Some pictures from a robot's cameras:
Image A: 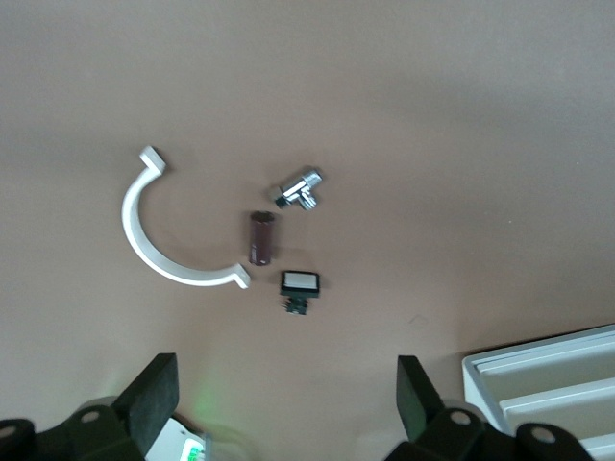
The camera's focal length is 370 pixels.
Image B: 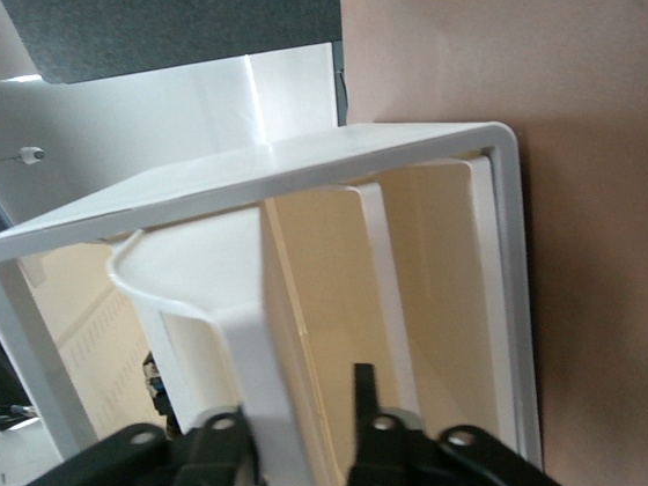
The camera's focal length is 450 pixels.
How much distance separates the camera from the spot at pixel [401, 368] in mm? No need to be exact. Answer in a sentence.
The depth is 275 mm.
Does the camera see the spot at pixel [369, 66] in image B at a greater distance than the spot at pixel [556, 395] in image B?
Yes
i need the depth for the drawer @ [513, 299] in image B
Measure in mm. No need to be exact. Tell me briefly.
Looks like 270 mm.
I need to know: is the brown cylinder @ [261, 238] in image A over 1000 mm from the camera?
No
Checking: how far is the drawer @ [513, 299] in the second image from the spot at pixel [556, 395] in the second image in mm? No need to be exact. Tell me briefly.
About 69 mm.
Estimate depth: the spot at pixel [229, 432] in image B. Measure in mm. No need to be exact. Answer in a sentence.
That's 117 mm.
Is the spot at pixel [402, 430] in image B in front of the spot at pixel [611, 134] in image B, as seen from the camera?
Yes
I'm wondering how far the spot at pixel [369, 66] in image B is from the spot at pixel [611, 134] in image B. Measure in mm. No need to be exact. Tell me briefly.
396 mm or so.
